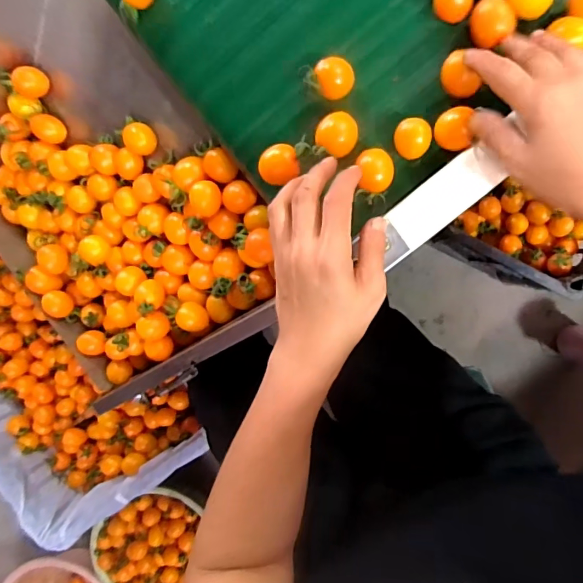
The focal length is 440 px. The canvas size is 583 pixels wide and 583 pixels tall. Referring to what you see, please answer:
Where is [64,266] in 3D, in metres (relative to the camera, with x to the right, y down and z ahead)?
(-0.262, -0.029, 0.553)

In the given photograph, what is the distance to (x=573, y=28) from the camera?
0.999ft

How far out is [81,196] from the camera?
51.8 centimetres

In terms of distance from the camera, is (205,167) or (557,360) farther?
(557,360)

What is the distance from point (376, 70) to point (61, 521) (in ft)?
2.49

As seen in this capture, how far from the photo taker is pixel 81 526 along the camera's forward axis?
680 mm

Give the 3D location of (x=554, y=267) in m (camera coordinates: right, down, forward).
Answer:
(0.350, -0.031, 0.541)

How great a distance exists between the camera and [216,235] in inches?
17.07

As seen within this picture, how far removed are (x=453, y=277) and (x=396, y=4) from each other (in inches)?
22.19

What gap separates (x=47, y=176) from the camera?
521mm

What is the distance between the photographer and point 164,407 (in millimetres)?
716

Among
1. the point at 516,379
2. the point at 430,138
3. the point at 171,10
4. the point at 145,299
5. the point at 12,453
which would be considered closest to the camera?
the point at 430,138

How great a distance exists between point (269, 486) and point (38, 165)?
42.2 cm

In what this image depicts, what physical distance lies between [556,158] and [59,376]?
2.465 ft

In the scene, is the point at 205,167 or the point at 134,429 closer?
the point at 205,167

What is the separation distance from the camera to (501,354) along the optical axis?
32.07 inches

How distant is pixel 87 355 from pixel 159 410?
20.0 centimetres

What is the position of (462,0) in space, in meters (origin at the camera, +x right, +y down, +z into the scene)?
(0.128, -0.215, 0.314)

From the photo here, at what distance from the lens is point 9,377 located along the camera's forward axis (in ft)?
2.44

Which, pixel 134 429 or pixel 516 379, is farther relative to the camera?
pixel 516 379

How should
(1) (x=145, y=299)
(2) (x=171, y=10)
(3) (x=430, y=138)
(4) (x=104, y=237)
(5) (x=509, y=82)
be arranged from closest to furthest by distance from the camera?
(5) (x=509, y=82) → (3) (x=430, y=138) → (2) (x=171, y=10) → (1) (x=145, y=299) → (4) (x=104, y=237)

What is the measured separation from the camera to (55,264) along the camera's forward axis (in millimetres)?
544

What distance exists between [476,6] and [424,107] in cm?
7.8
